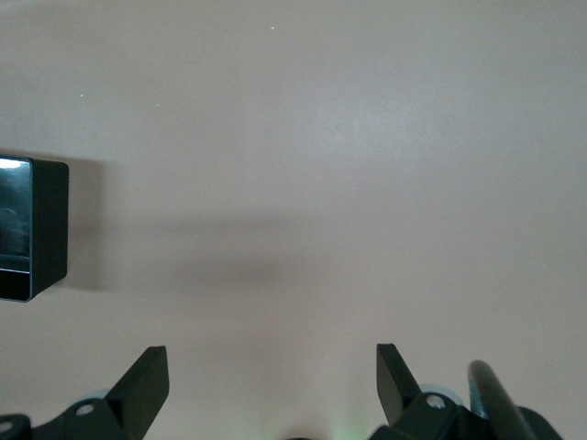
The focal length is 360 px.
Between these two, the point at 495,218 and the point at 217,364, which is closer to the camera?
the point at 495,218

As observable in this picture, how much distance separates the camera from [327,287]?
676 mm

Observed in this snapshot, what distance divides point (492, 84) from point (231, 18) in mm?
464

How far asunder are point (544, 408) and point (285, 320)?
0.540m

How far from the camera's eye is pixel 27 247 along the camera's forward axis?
0.663 m

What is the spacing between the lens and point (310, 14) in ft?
1.968

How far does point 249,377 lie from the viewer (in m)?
0.714

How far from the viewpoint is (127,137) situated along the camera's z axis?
2.128 ft

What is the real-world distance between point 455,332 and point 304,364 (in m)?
0.298

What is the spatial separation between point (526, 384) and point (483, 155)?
0.457 metres

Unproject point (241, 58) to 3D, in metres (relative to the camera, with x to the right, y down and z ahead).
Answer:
(-0.095, -0.285, 0.617)

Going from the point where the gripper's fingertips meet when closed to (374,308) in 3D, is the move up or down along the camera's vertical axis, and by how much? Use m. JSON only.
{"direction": "down", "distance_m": 0.107}

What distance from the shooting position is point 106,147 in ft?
2.143

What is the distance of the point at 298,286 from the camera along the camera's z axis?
67.8 cm

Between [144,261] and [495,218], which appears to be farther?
[144,261]

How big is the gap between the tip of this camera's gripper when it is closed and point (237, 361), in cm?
59.9

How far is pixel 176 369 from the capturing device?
2.361ft

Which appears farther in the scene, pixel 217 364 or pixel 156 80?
pixel 217 364

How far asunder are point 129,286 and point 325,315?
388 millimetres

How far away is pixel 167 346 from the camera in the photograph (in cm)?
71.3

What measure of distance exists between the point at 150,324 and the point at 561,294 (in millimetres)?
791

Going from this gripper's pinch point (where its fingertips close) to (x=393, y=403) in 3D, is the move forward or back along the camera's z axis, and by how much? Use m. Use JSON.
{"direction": "back", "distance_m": 0.035}

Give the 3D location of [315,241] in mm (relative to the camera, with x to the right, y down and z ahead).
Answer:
(36, 37, 663)

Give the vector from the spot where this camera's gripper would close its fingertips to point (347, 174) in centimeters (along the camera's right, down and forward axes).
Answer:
(10.3, -14.4, 47.7)

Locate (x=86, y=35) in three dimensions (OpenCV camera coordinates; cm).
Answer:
(-37.1, -33.0, 62.3)
